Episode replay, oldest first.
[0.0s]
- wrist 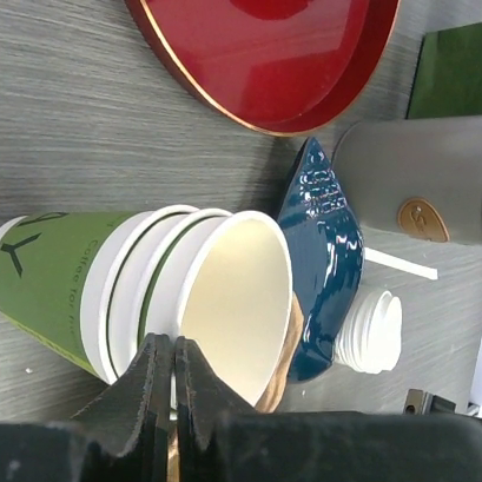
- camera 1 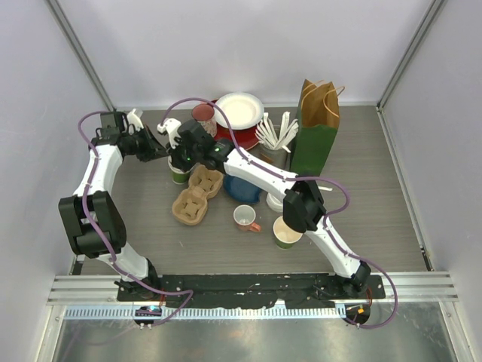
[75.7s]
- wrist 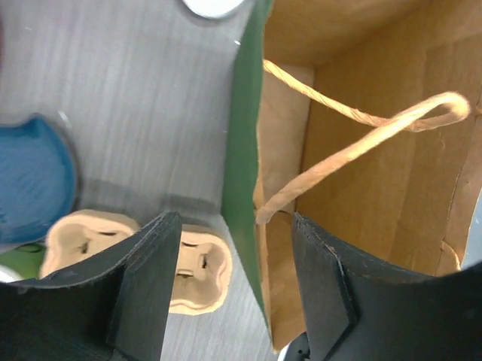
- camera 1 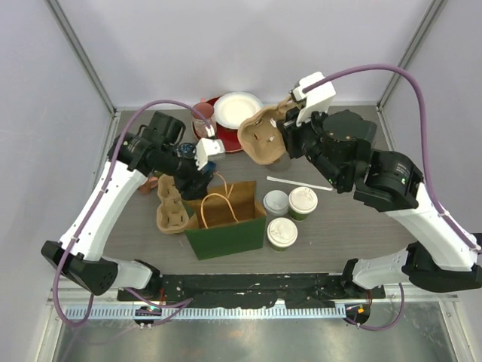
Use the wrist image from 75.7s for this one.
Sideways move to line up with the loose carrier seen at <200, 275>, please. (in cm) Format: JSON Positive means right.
{"right_cm": -5.0}

